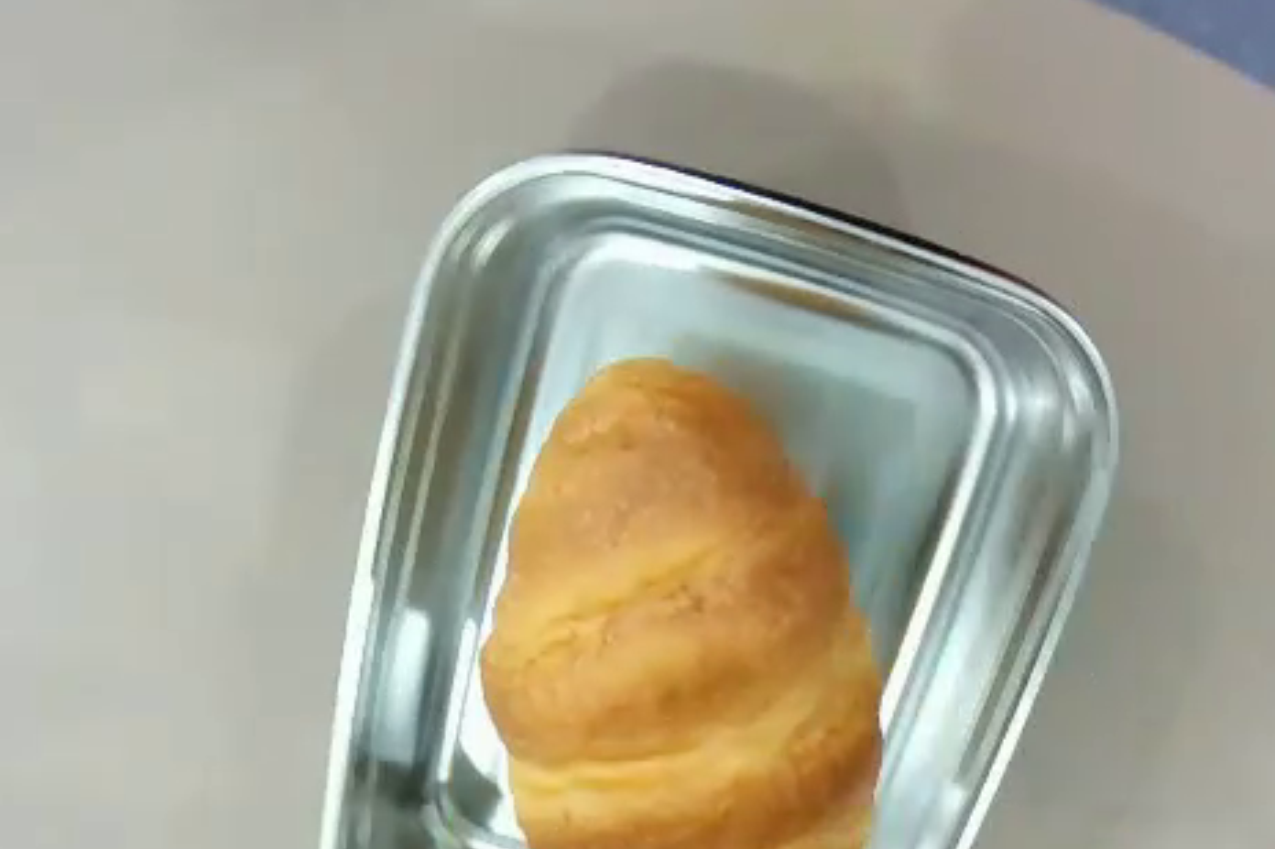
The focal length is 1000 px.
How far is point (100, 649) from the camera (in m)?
0.252
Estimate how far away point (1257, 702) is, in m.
0.234
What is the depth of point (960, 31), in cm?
19.6
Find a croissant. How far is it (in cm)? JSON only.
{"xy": [680, 680], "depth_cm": 10.3}
